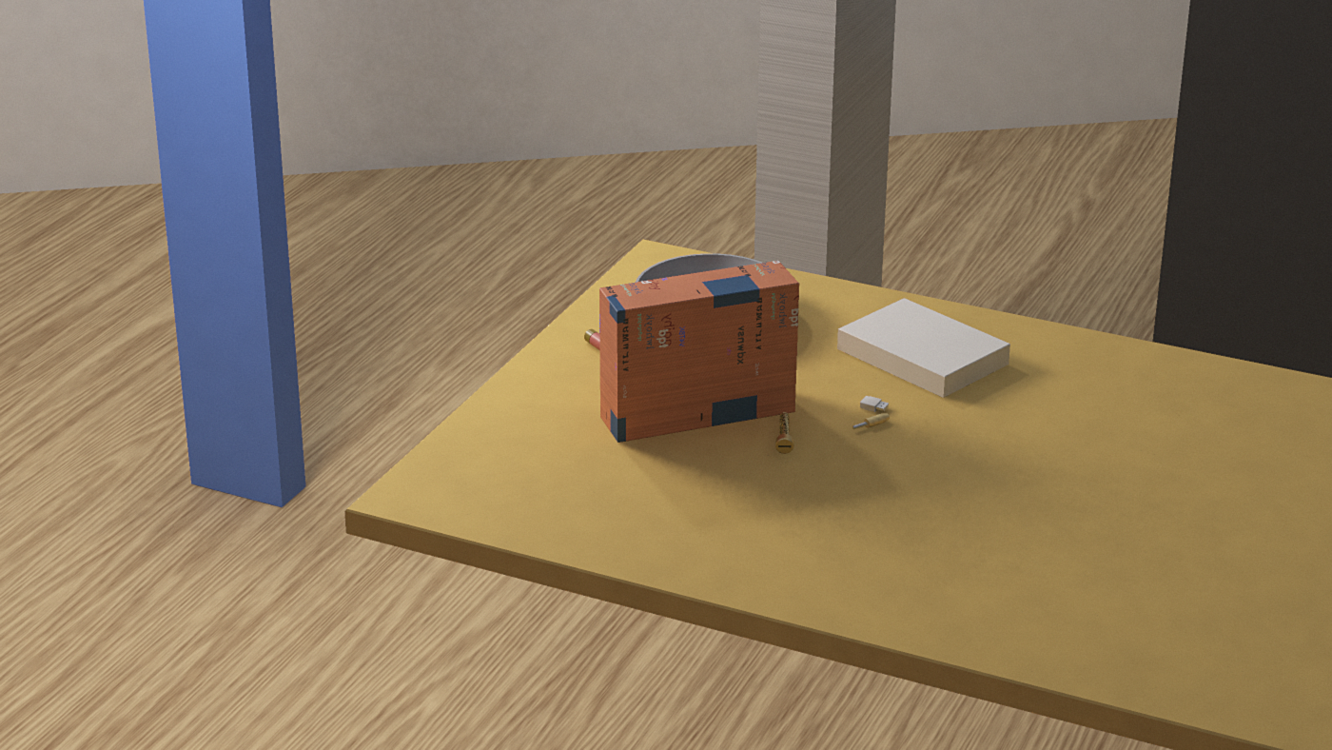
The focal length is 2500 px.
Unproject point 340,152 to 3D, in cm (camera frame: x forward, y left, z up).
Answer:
(542.8, 70.8, 48.3)

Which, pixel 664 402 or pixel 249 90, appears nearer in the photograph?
pixel 664 402

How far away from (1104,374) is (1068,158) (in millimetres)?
2847

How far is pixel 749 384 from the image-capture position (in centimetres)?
264.0

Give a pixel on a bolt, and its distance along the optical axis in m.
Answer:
(784, 437), 2.591 m

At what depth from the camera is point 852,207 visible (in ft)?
13.633

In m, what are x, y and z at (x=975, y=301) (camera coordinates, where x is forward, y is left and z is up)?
(4.909, -0.609, 0.145)

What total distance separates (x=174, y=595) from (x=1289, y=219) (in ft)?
6.083

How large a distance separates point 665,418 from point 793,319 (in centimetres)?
16.9

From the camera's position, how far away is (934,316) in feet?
9.248

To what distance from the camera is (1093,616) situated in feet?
7.663

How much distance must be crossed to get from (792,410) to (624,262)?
413 millimetres

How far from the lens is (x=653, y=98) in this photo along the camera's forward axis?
18.028 ft

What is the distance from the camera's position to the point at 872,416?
265.0cm

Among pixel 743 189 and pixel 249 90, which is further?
pixel 743 189

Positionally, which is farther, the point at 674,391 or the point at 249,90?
the point at 249,90

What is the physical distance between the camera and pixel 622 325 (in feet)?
8.377

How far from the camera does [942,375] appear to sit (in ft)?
8.845
